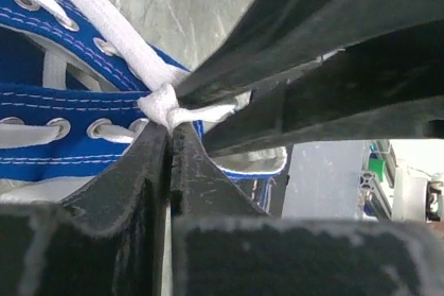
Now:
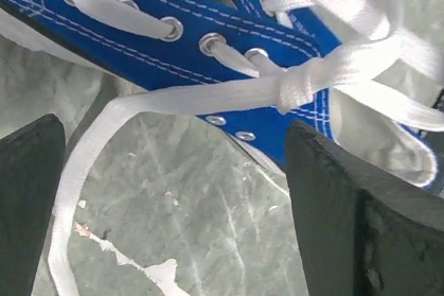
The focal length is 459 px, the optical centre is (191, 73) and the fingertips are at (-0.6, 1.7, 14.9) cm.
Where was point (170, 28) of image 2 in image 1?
[56, 129]
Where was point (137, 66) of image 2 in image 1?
[26, 168]
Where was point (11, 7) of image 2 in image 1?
out of view
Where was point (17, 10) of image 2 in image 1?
out of view
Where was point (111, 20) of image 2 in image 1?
out of view
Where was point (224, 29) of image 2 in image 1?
[108, 113]
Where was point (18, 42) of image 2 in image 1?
out of view
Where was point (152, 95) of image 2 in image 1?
[39, 184]
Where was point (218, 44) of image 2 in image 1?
[104, 126]
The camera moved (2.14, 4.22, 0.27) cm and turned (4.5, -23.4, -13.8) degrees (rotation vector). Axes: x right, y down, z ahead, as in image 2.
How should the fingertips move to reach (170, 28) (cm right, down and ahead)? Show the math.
In image 1: (56, 129)
Lens distortion: small
Without the rotation = (56, 129) rotated by (-4.5, 23.4, 13.8) degrees = (232, 153)
Parallax in y = 153 - 28 = 125 px
Pixels from centre = 153 - 73 = 80 px
Depth = (focal length × move down - pixels from centre × move ahead) / parallax = (459 × 4.22 - 80 × 0.27) / 125 = (1936.98 - 21.6) / 125 = 1915.38 / 125 = 15.3 cm
Right of the camera = (x - centre x) × depth / focal length = (170 - 191) × 15.3 / 459 = -0.7 cm
Down from the camera = (y - centre y) × depth / focal length = (28 - 73) × 15.3 / 459 = -1.5 cm
From the fingertips = (right, down, depth) - fingertips = (-0.7, -1.5, 15.3) - (-0.6, 1.7, 14.9) = (-0.1, -3.2, 0.4) cm
If I closed now, would that point be between the fingertips? no
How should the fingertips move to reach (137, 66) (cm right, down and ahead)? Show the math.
In image 1: (26, 168)
Lens distortion: small
Without the rotation = (26, 168) rotated by (-4.5, 23.4, 13.8) degrees = (196, 180)
Parallax in y = 180 - 66 = 114 px
Pixels from centre = 180 - 73 = 107 px
Depth = (focal length × move down - pixels from centre × move ahead) / parallax = (459 × 4.22 - 107 × 0.27) / 114 = (1936.98 - 28.89) / 114 = 1908.09 / 114 = 16.7 cm
Right of the camera = (x - centre x) × depth / focal length = (137 - 191) × 16.7 / 459 = -2.0 cm
Down from the camera = (y - centre y) × depth / focal length = (66 - 73) × 16.7 / 459 = -0.3 cm
From the fingertips = (right, down, depth) - fingertips = (-2.0, -0.3, 16.7) - (-0.6, 1.7, 14.9) = (-1.4, -2.0, 1.8) cm
If I closed now, would that point be between the fingertips? no
